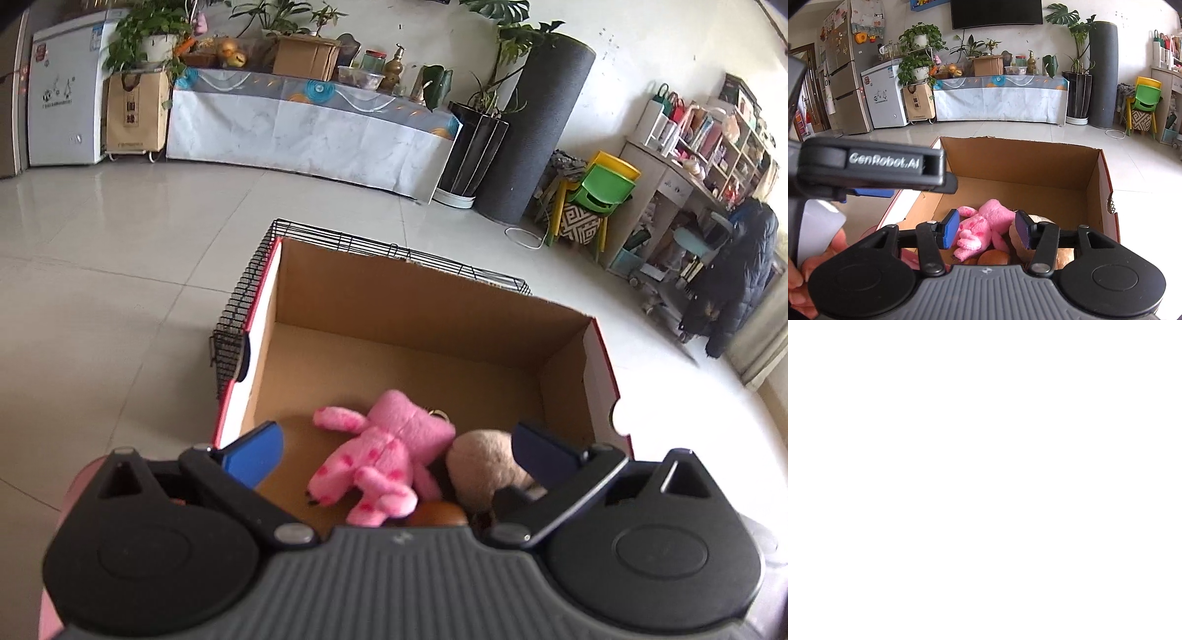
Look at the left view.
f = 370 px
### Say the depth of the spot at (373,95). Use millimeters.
1173

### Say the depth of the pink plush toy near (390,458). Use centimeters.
27.8

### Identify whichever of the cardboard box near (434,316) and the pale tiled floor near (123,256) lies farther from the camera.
pale tiled floor

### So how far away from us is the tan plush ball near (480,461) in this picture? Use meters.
0.271

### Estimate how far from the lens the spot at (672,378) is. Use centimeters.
120.8

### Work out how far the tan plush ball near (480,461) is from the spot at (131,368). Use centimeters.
65.5

